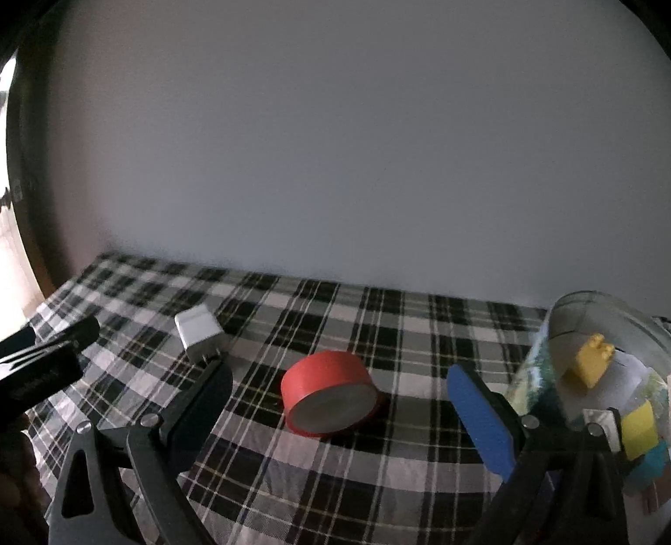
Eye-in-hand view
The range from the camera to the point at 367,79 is 187 mm.
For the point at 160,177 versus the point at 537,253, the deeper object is the point at 160,177.
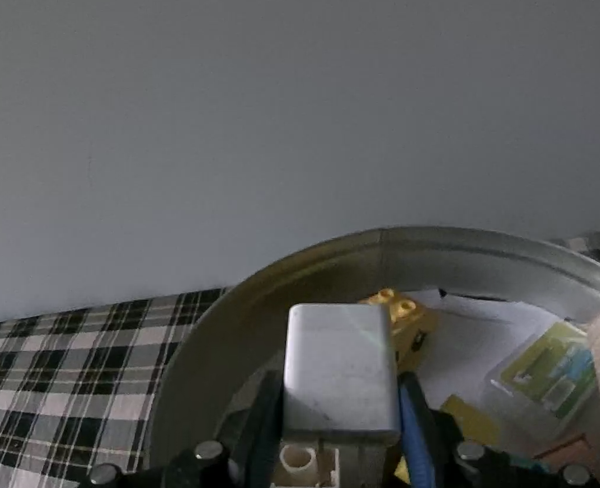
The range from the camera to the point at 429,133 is 257 mm.
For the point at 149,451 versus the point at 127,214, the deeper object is the point at 127,214.
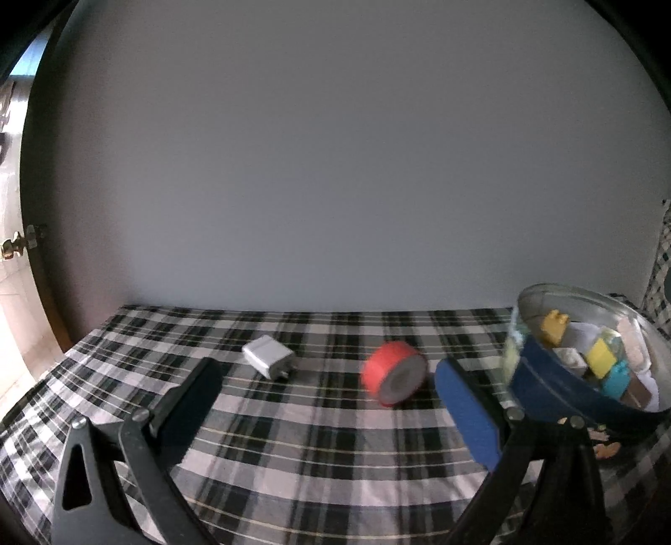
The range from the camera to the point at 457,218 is 305 mm.
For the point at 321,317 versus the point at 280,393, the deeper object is the point at 321,317.
